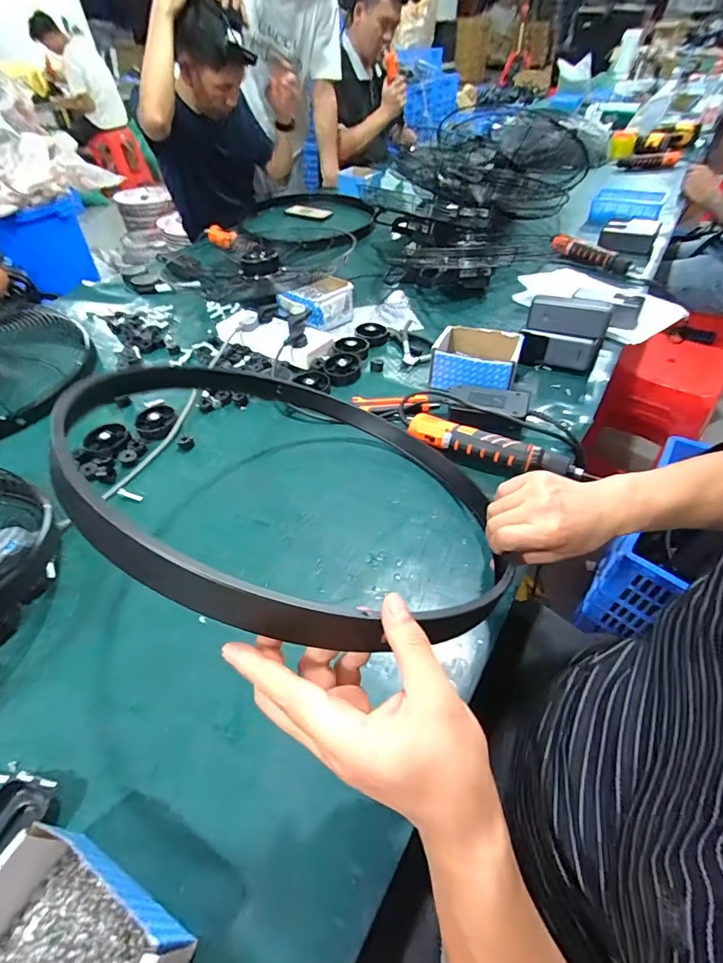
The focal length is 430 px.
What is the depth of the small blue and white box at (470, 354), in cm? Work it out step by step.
Edges: (430, 358), (519, 358)
Real size across the view ≈ 15.3 cm
Size in pixels = 519 - 430 = 89 px
Depth = focal length × real size / size in pixels = 430 × 15.3 / 89 = 73.9 cm
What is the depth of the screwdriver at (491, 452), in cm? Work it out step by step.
Edges: (407, 426), (594, 480)
Real size across the view ≈ 27.2 cm
Size in pixels = √((594 - 407)² + (480 - 426)²) = 195 px
Depth = focal length × real size / size in pixels = 430 × 27.2 / 195 = 60.0 cm
